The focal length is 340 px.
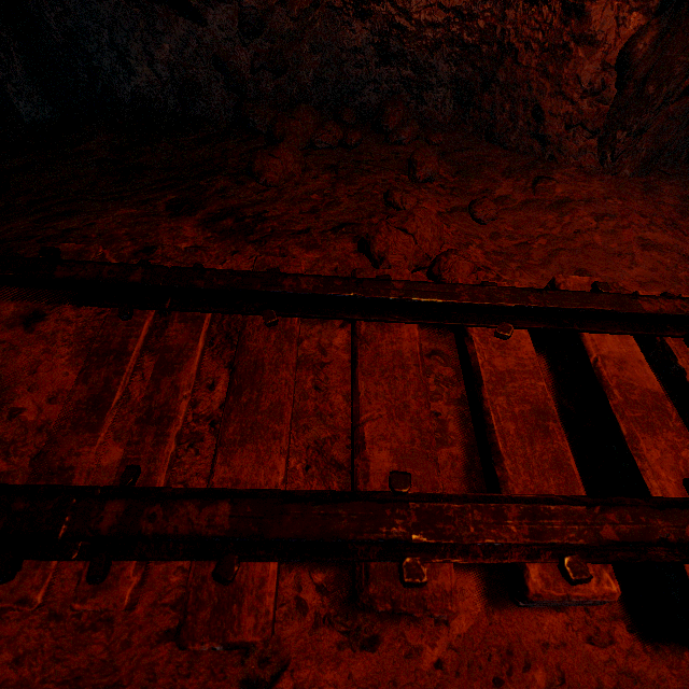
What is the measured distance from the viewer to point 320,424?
1061 millimetres

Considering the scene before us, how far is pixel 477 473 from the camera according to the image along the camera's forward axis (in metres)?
1.10

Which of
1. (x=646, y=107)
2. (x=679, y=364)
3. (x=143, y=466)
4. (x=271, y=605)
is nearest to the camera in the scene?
(x=271, y=605)

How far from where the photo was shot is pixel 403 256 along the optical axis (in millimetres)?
1386

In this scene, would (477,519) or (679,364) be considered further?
(679,364)

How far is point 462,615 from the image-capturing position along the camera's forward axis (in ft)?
2.98

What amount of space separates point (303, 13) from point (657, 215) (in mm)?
2518

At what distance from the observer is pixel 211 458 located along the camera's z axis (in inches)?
38.3

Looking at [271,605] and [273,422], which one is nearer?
[271,605]

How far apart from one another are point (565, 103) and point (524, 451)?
2348 millimetres

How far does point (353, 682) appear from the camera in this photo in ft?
2.71

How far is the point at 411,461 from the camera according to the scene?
3.15 feet

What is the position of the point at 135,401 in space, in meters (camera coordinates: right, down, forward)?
(-0.63, 0.17, 1.03)

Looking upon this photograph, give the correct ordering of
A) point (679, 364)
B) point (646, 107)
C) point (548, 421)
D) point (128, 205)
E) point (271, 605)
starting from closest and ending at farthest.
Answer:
point (271, 605) → point (548, 421) → point (679, 364) → point (128, 205) → point (646, 107)

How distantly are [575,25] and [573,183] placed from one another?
860 millimetres

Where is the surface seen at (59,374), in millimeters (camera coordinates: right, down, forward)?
(-856, 89, 1036)

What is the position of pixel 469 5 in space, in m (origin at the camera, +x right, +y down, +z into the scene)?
(0.80, -2.15, 2.19)

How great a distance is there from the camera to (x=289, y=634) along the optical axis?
82cm

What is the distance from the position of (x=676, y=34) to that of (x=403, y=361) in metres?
2.31

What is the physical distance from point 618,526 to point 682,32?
245cm

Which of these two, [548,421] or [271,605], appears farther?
[548,421]

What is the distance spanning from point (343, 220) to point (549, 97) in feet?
5.73

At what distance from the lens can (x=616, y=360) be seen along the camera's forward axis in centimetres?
121
